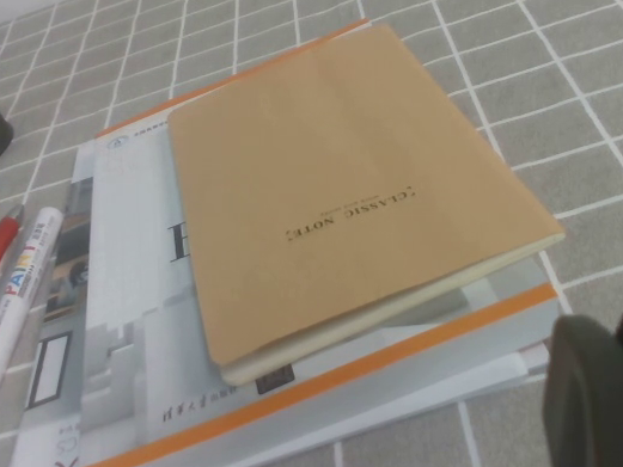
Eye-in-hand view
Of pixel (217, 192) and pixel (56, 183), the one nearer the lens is pixel (217, 192).
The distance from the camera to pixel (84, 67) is 62.1 centimeters.
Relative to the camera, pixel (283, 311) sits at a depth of 28.9 centimeters.
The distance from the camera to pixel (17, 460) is 32.2 centimeters.
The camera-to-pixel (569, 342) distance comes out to 10.1 centimeters.
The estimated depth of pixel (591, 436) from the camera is 8.1 centimeters.
